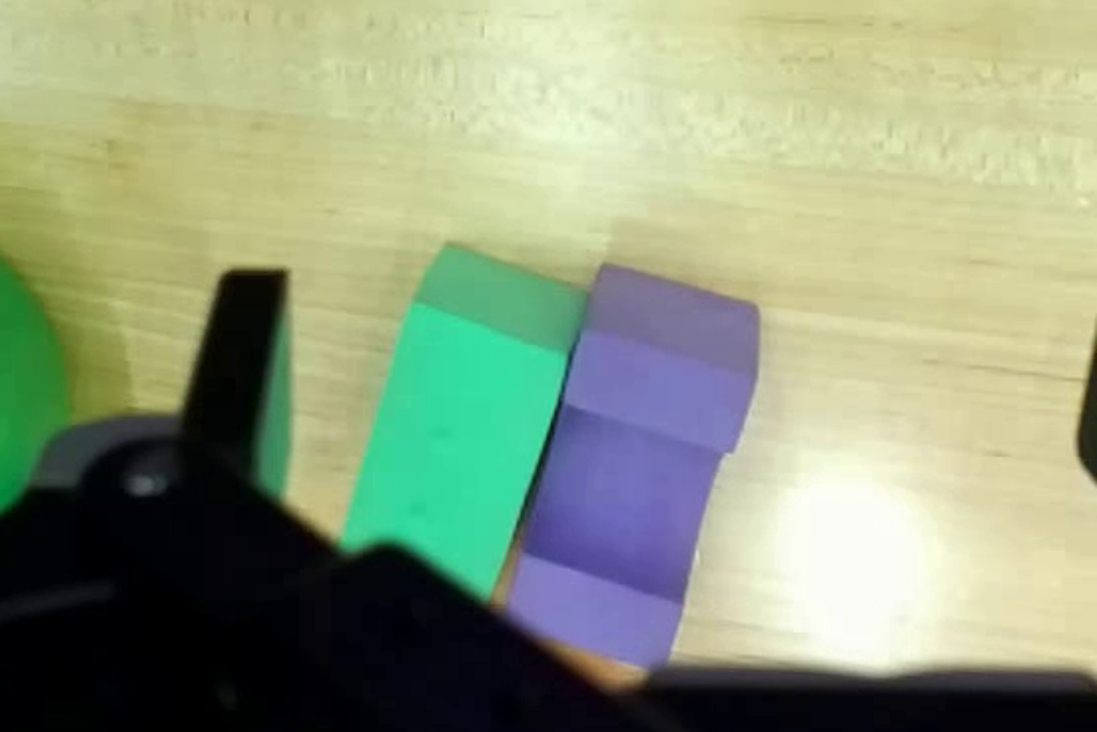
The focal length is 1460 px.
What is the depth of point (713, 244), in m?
0.33
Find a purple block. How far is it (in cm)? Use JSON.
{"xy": [639, 407], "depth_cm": 30.6}
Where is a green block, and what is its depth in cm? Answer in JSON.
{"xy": [455, 429], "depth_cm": 31.3}
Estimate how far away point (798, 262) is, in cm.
32.6
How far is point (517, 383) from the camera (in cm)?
30.8
